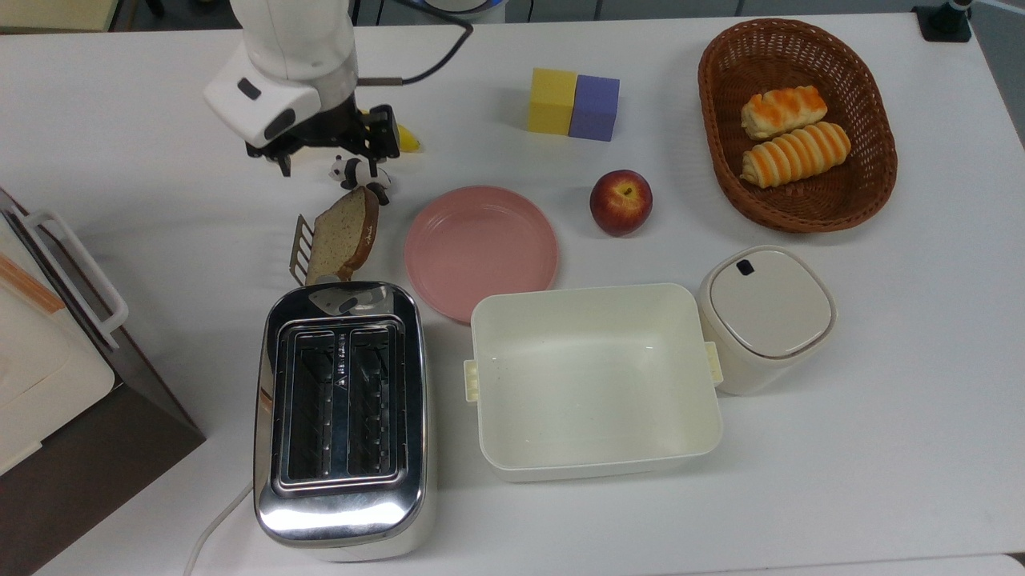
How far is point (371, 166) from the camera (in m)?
0.77
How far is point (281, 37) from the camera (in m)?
0.52
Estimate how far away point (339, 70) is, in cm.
58.5
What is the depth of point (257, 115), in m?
0.58
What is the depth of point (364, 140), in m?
0.74
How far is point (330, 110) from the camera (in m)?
0.63
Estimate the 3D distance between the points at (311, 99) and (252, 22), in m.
0.09
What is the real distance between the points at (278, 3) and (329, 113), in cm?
14.7
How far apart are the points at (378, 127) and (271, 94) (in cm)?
13.7
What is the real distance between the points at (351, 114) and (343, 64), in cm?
9.1
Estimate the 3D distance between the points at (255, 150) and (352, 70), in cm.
17.3
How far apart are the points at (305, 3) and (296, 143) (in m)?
0.23
